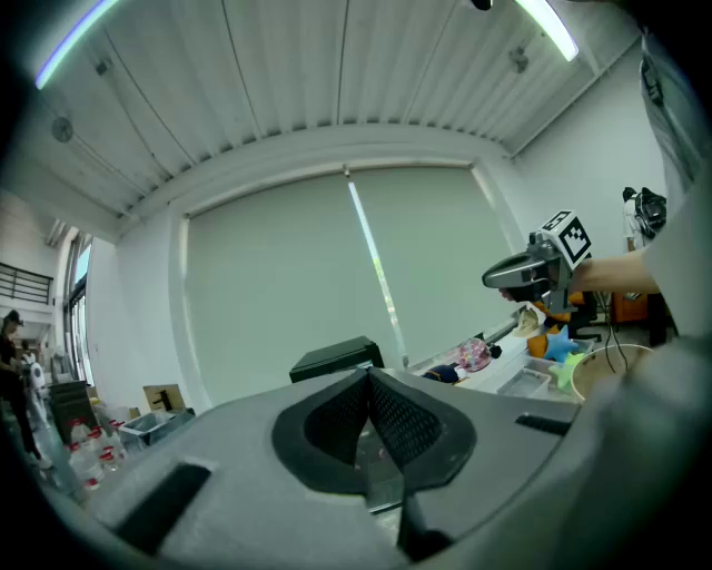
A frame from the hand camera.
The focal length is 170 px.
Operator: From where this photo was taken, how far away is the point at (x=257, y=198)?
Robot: ~4.5 ft
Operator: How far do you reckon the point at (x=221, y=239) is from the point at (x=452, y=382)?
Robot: ~7.7 ft
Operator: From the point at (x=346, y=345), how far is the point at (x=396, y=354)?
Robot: ~2.0 ft
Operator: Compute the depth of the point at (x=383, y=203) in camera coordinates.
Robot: ~5.0 ft
